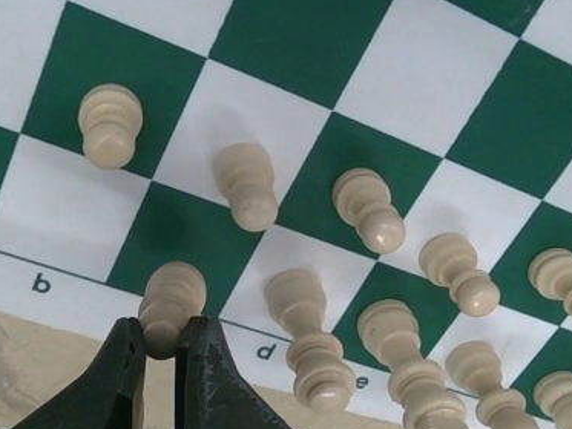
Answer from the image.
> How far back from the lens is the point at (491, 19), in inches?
It's roughly 7.0 inches from the lens.
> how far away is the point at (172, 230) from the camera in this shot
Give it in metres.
About 0.189 metres.
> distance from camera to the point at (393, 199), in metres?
0.198 metres or so.
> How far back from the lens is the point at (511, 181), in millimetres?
203 millimetres or so.
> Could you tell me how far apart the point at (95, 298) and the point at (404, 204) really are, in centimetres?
Close to 9.6 centimetres.
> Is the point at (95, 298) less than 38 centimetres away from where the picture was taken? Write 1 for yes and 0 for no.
1
